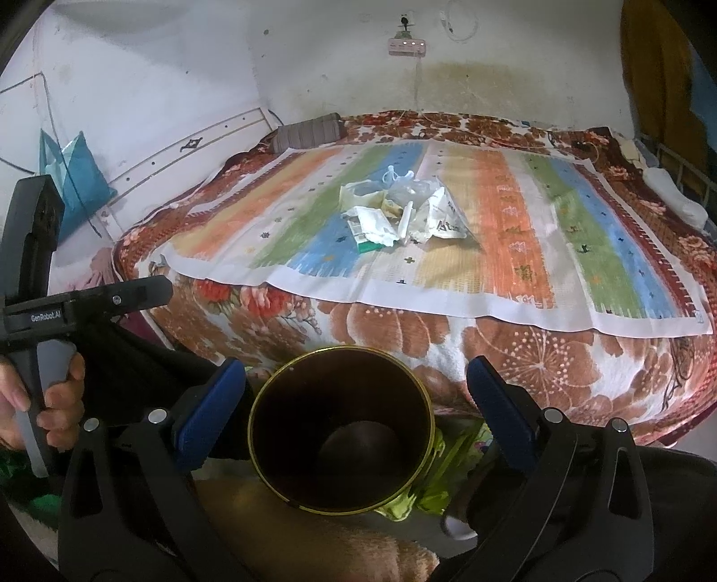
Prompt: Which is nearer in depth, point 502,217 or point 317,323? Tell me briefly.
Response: Point 317,323 is nearer the lens.

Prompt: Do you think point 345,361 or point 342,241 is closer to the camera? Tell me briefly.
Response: Point 345,361 is in front.

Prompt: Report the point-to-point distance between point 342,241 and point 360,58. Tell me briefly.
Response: About 1217 millimetres apart.

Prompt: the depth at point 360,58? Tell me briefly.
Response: Roughly 1071 millimetres from the viewpoint.

